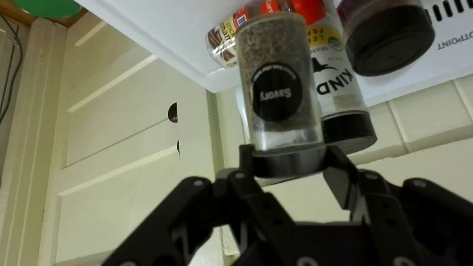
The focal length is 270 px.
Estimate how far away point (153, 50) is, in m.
0.32
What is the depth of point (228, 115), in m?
0.57
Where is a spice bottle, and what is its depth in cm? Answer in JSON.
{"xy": [388, 33], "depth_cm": 16.3}
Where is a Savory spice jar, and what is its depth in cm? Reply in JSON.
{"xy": [279, 94], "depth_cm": 14.4}
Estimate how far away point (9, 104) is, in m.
1.25
